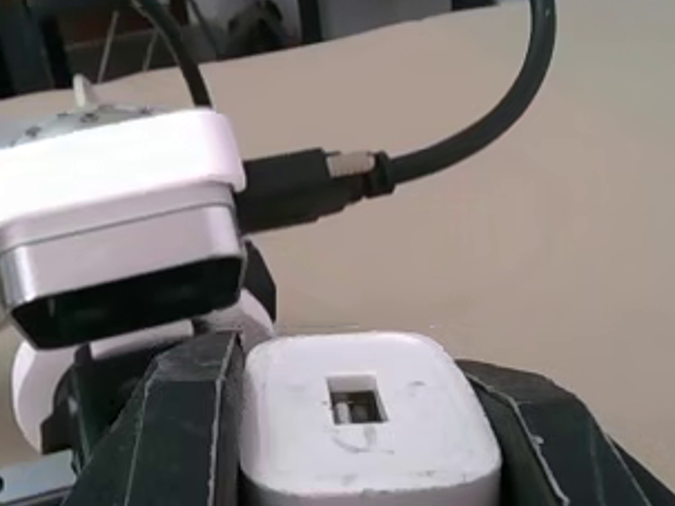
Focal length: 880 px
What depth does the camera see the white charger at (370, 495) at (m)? Roughly 0.071 meters.
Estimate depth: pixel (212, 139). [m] Roughly 0.163 meters.
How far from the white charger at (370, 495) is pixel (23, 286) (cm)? Roughly 10.0 centimeters.
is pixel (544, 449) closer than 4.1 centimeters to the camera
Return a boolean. False
